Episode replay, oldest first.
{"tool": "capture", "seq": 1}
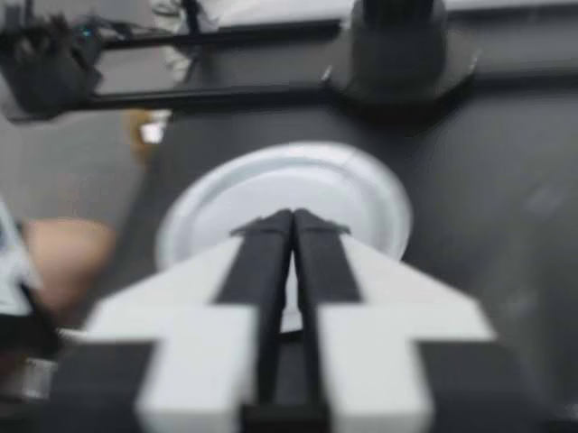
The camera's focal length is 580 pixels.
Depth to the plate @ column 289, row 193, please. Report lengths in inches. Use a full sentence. Looking through the camera, the plate @ column 289, row 193 is about 26.1 inches away.
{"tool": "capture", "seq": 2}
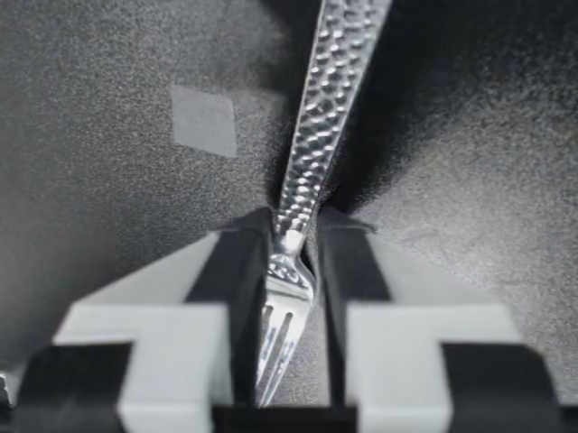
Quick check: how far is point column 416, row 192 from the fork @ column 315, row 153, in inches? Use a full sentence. From point column 416, row 192 to the fork @ column 315, row 153 it is 1.1 inches.
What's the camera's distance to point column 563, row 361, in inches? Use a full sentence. Looking through the camera, point column 563, row 361 is about 6.2 inches away.
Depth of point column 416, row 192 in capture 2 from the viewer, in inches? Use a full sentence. The distance from the camera to point column 416, row 192 in capture 2 comes out to 5.3 inches.
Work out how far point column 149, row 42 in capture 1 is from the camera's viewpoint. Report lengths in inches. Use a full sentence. Seen from the camera, point column 149, row 42 in capture 1 lies at a depth of 34.8 inches.
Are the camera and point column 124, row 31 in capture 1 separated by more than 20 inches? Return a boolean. True
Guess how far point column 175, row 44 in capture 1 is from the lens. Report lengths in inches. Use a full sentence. The estimated depth of point column 175, row 44 in capture 1 from the camera is 35.5 inches.
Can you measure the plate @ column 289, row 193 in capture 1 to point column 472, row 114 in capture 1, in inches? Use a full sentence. distance from the plate @ column 289, row 193 in capture 1 to point column 472, row 114 in capture 1 is roughly 10.2 inches
